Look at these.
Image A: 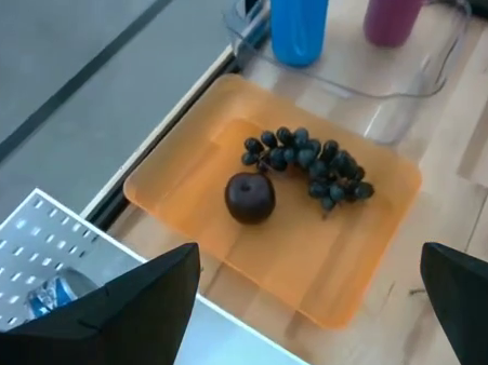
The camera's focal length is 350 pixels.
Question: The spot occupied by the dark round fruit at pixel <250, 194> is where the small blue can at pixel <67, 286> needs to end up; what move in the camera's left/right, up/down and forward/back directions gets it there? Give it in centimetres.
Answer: right by 14.5; up by 7.6; forward by 7.5

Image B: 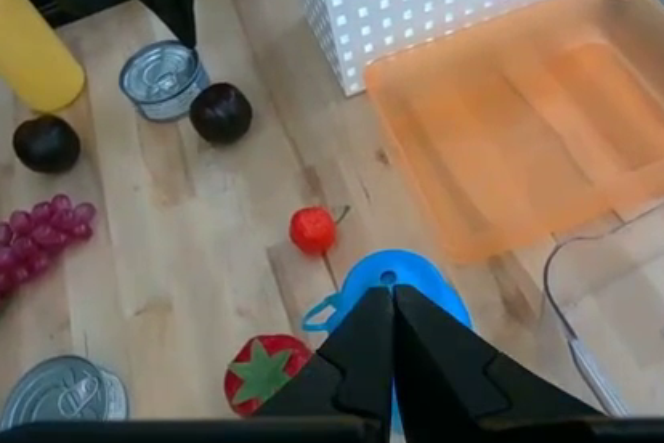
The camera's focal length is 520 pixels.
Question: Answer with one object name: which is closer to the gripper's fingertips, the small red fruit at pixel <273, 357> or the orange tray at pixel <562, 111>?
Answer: small red fruit

